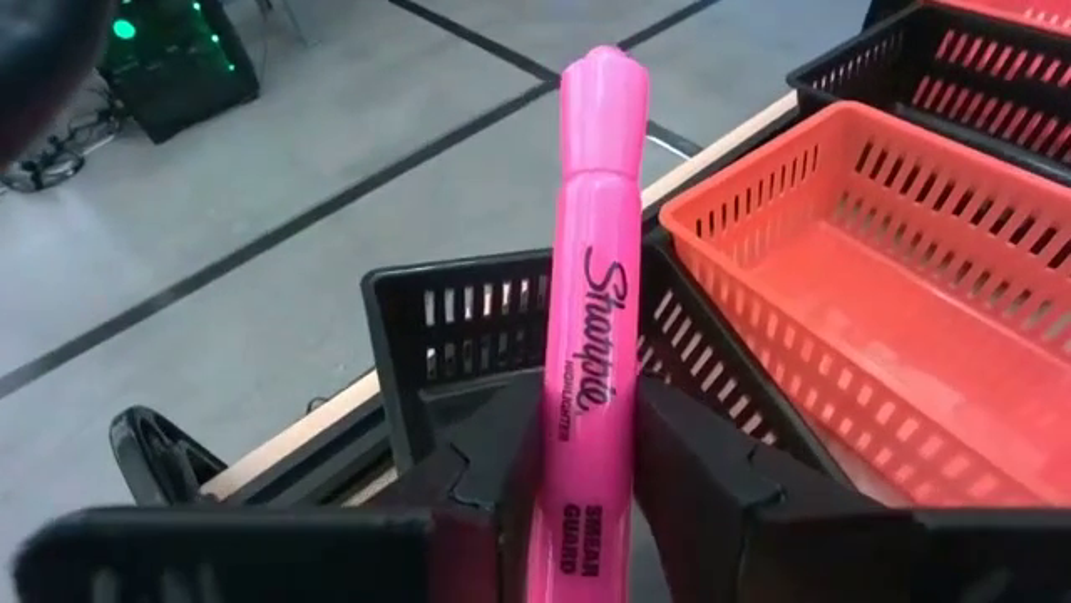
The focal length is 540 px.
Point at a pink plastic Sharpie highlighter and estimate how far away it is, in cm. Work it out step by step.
Pixel: (578, 553)
Opposite edges: (549, 324), (636, 327)
Span in the image = √((636 − 549)² + (327 − 324)²) = 87 px
True span ≈ 1.6 cm
Depth = focal length × true span ÷ span in the image = 540 × 1.6 ÷ 87 = 9.9 cm
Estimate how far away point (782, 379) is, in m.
0.198
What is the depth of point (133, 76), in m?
1.987
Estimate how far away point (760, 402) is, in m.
0.163
